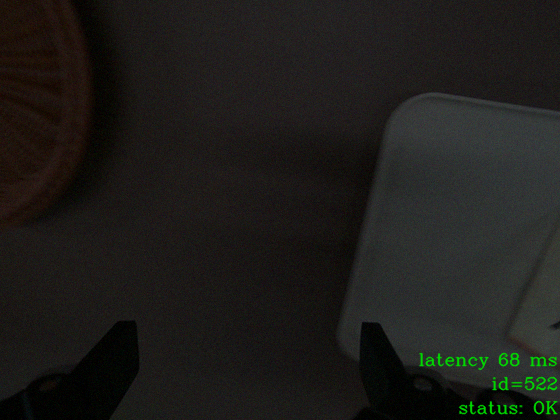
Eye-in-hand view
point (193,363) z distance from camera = 43 cm
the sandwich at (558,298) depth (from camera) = 34 cm
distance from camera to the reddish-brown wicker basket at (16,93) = 34 cm
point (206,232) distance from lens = 37 cm
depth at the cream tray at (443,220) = 33 cm
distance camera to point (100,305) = 42 cm
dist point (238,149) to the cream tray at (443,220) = 19 cm
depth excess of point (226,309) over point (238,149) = 6 cm
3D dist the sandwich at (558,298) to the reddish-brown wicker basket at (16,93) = 52 cm
